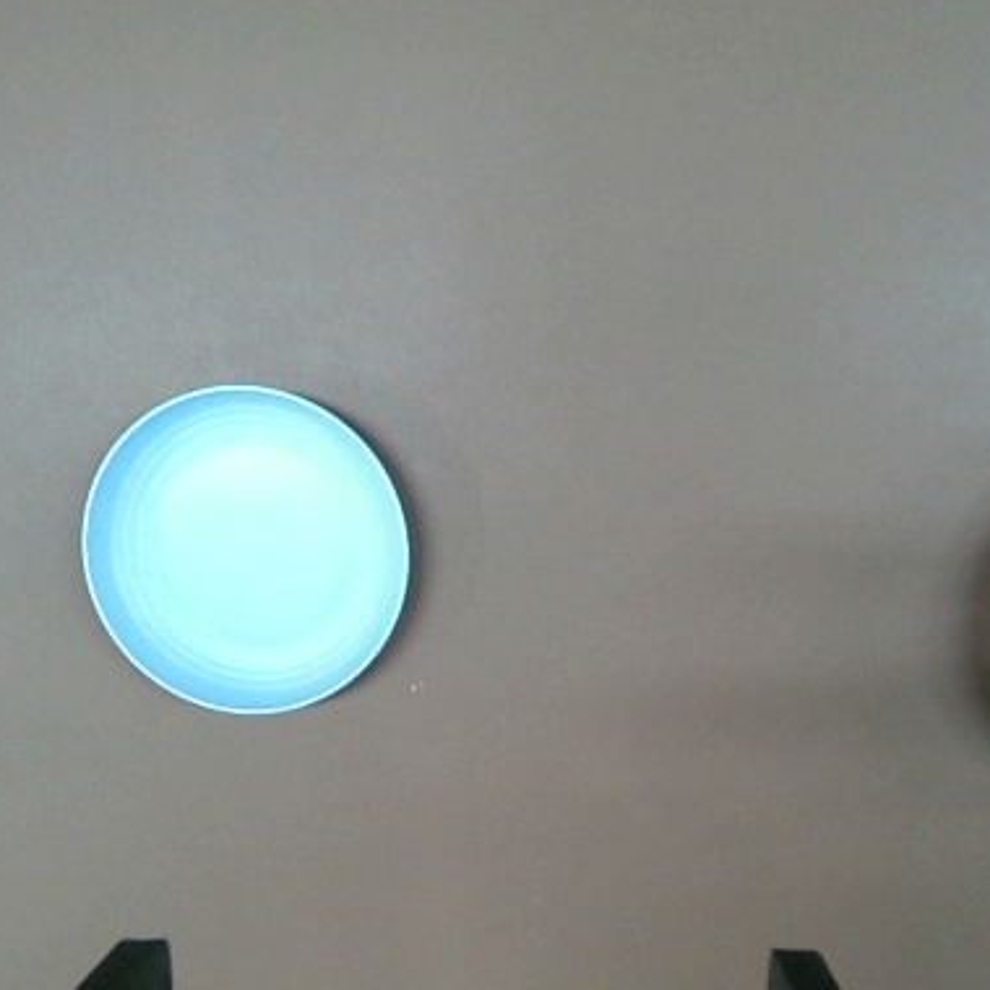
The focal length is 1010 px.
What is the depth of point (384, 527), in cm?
61.6
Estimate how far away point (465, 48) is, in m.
0.577
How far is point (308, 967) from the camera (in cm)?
68.7
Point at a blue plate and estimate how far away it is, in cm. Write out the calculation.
Location: (246, 537)
Edge pixels: (84, 549), (407, 549)
Span in pixels = 407 − 84 = 323 px
Real span ≈ 19.7 cm
Depth = focal length × real span / span in pixels = 1010 × 19.7 / 323 = 61.6 cm
